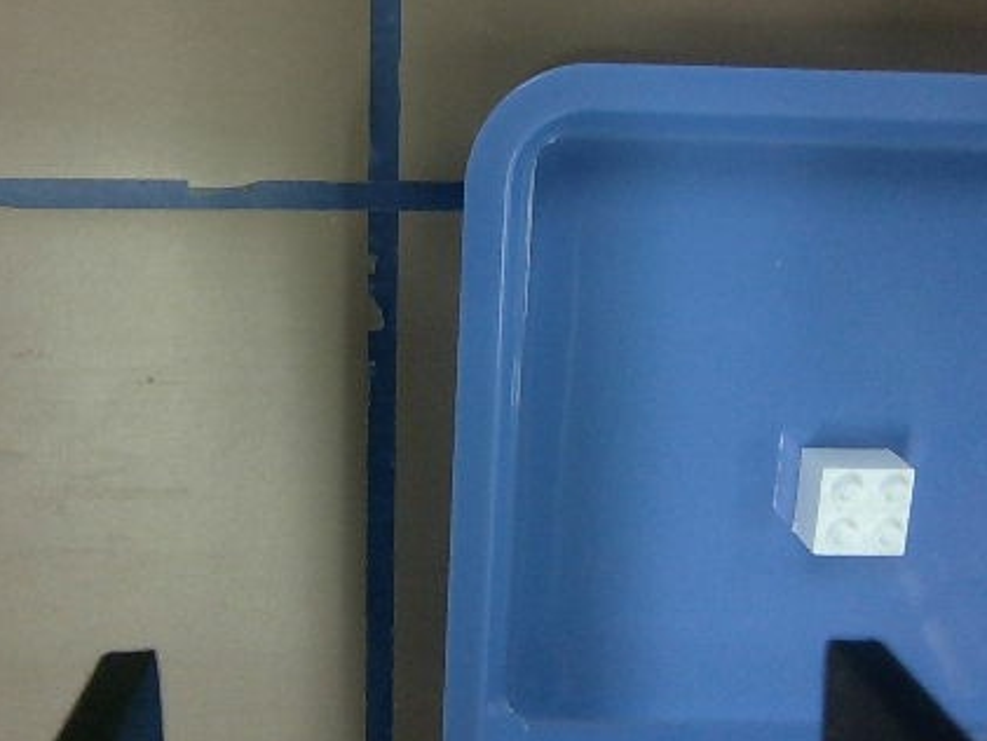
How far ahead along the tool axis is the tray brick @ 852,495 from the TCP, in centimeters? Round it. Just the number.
20
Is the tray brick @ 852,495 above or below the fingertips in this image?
above
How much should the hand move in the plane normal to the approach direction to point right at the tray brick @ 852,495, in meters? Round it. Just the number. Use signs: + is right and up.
+0.14, -0.04
